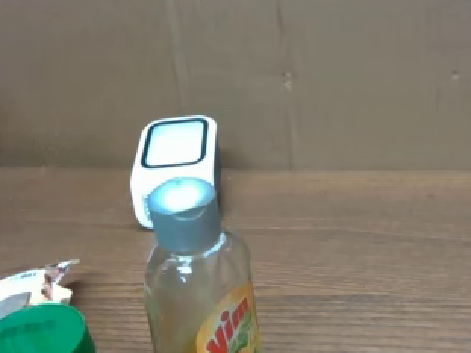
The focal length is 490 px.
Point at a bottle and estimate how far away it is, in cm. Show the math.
Pixel: (199, 294)
Opposite edges: (151, 332), (254, 316)
Apparent size = √((254 - 151)² + (332 - 316)²) = 104 px
Physical size ≈ 5.1 cm
Distance from the camera = focal length · physical size / apparent size = 490 · 5.1 / 104 = 24.0 cm
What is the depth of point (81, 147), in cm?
73.9
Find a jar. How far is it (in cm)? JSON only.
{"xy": [37, 343], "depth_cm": 26.0}
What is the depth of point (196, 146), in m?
0.543
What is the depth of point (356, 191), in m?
0.569
